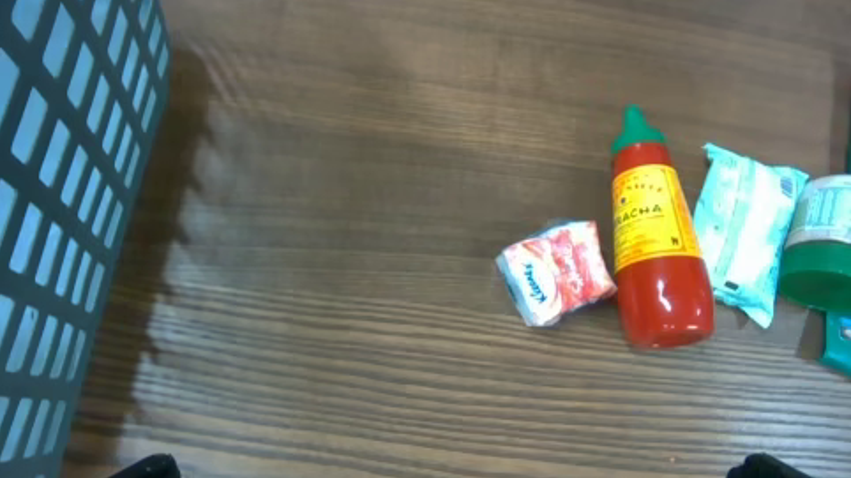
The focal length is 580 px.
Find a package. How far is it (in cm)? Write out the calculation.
Pixel: (751, 191)
Endpoints: (721, 300), (756, 163)
Span in the image = sqrt((756 - 721)^2 + (300 - 163)^2) = 141 px
Actual span: about 11.0 cm
Distance from the camera = focal length * actual span / span in the image = 580 * 11.0 / 141 = 45.2 cm
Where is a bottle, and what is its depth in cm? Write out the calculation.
Pixel: (661, 268)
Endpoints: (615, 230), (691, 223)
Span in the image = sqrt((691 - 615)^2 + (230 - 223)^2) = 76 px
Actual span: about 5.0 cm
Distance from the camera = focal length * actual span / span in the image = 580 * 5.0 / 76 = 38.2 cm
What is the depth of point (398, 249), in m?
0.395
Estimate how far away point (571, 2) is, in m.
0.472
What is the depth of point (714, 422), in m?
0.409
